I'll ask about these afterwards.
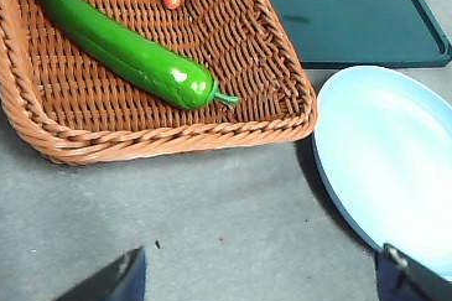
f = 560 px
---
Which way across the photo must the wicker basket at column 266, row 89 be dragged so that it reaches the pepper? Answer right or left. left
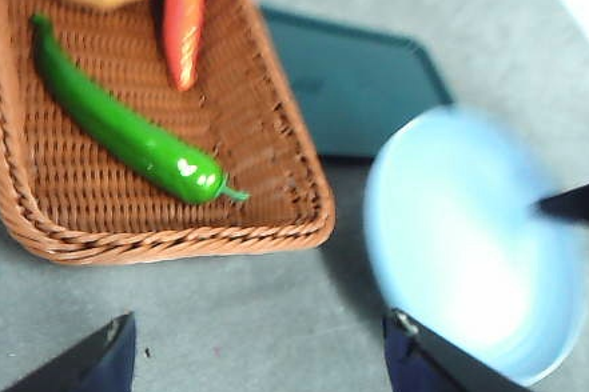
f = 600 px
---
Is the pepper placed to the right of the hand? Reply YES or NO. NO
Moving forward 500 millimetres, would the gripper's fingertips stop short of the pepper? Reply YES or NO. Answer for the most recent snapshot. NO
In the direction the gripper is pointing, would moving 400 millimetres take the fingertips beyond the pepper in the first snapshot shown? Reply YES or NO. YES
